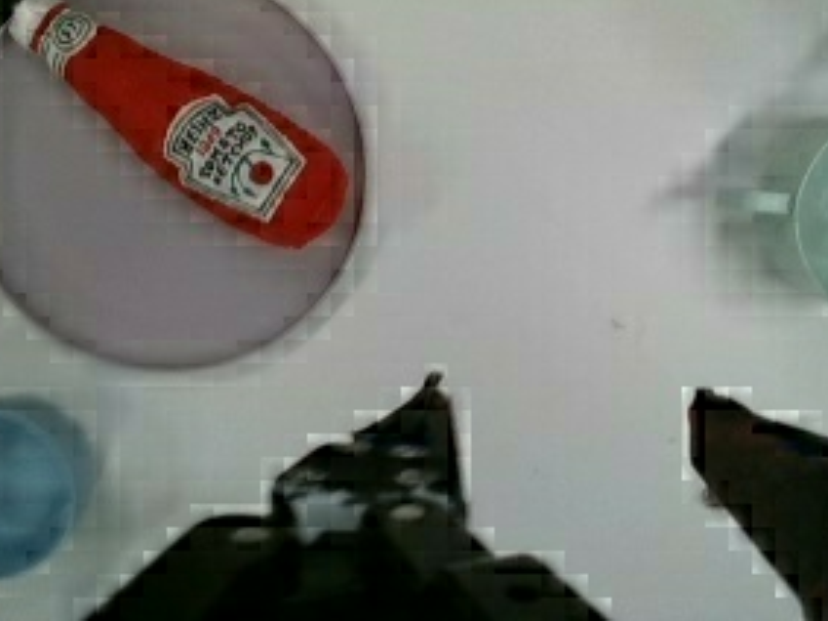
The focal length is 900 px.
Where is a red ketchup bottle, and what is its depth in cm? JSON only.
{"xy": [253, 168], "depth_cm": 50.8}
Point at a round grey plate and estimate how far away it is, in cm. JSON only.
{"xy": [223, 297], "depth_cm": 56.8}
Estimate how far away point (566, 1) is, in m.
0.587
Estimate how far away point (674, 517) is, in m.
0.579
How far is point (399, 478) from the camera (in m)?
0.121
